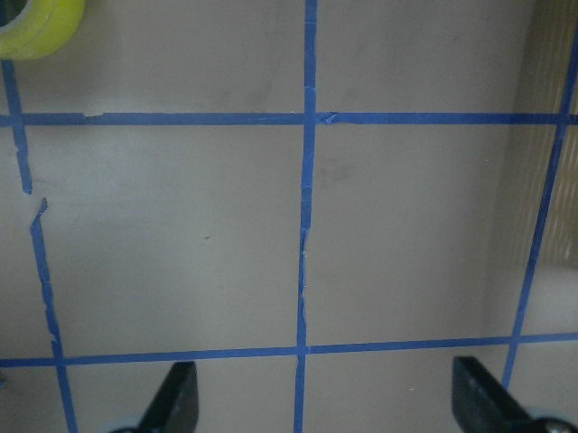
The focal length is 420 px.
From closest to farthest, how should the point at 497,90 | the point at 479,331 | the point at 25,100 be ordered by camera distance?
the point at 25,100
the point at 497,90
the point at 479,331

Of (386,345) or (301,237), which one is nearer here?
(301,237)

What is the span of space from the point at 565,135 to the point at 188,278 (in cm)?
38.4

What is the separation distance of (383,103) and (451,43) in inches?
2.93

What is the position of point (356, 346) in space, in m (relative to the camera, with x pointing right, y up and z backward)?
(0.071, -0.138, -0.449)

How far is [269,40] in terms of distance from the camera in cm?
34.4

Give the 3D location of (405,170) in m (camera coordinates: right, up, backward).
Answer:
(0.108, 0.045, -0.390)

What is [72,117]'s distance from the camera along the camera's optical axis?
0.350 meters

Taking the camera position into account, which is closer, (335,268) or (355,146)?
(355,146)

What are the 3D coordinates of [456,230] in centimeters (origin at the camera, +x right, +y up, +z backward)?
(16.5, -1.2, -41.5)

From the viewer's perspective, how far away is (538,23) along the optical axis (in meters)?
0.359

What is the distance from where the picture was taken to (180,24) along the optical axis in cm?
33.4

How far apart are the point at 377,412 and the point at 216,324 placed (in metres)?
0.217

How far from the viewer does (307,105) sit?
36.3 cm

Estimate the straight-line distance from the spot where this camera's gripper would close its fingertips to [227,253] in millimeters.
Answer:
252

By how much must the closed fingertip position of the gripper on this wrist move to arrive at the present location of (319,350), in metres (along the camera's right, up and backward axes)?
(0.019, -0.083, -0.285)

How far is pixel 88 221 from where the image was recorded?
1.243 feet

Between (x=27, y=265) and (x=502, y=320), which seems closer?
(x=27, y=265)

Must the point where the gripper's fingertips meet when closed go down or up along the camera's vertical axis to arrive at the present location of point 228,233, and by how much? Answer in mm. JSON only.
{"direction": "up", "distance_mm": 43}

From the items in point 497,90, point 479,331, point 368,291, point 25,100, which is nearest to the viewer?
point 25,100

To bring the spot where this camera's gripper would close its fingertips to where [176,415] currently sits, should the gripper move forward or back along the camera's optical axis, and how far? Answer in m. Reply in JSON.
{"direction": "back", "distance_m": 0.041}

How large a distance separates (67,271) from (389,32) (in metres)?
0.359

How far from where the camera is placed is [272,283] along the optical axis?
41.6 centimetres

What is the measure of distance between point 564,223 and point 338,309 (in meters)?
0.245

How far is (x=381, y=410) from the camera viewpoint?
1.575 feet

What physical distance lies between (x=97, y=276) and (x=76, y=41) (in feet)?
0.678

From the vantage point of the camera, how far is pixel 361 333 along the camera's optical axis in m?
0.444
